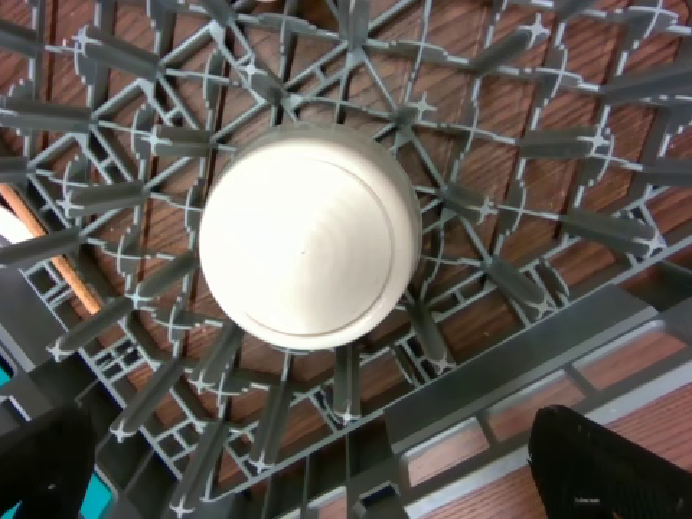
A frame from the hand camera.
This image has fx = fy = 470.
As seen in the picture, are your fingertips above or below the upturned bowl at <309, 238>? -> In the picture, the fingertips are below the upturned bowl at <309, 238>.
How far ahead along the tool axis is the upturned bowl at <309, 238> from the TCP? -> 0.12 meters along the approach axis.
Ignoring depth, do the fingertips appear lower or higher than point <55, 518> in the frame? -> In the frame, the fingertips appear higher than point <55, 518>.
